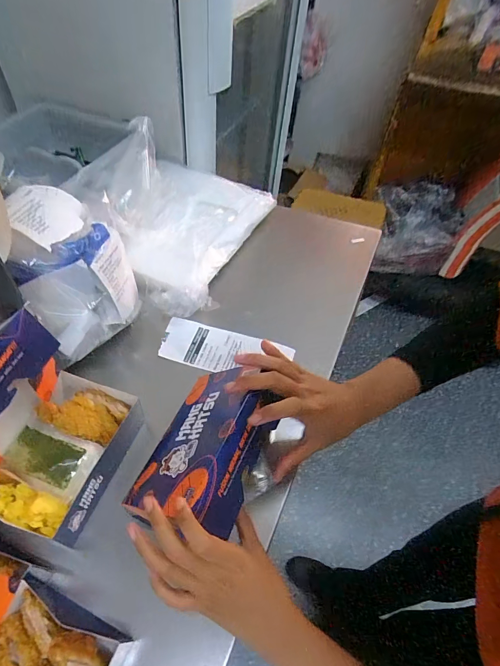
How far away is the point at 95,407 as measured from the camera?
1.282 ft

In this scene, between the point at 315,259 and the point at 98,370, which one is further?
the point at 315,259

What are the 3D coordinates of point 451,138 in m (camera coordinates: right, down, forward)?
(0.788, -0.726, 1.740)

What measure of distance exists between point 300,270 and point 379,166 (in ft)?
4.333

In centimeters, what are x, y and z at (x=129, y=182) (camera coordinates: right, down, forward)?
(-20.1, -23.1, 62.1)

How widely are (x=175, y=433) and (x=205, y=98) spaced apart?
43.58 inches

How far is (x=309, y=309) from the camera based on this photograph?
2.420ft

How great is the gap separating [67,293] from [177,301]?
16.8 centimetres

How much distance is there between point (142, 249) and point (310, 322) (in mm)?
347

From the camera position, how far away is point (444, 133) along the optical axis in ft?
5.631

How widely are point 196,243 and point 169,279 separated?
9.9 cm

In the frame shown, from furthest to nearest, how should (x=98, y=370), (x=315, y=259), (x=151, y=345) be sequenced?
(x=315, y=259) > (x=151, y=345) > (x=98, y=370)

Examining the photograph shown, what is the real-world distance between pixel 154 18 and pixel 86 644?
3.279ft

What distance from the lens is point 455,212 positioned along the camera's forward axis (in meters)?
1.689

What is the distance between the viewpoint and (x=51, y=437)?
1.149 feet

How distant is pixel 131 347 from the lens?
518 mm

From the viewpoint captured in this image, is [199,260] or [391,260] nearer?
[199,260]

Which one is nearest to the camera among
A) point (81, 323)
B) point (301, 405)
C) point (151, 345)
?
point (301, 405)

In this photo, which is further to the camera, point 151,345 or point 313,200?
point 313,200

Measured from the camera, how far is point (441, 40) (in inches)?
65.55

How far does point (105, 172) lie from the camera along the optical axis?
61.7 centimetres

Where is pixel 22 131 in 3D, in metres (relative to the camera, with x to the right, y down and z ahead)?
(-0.482, -0.402, 0.797)

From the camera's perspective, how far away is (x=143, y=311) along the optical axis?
0.561 m
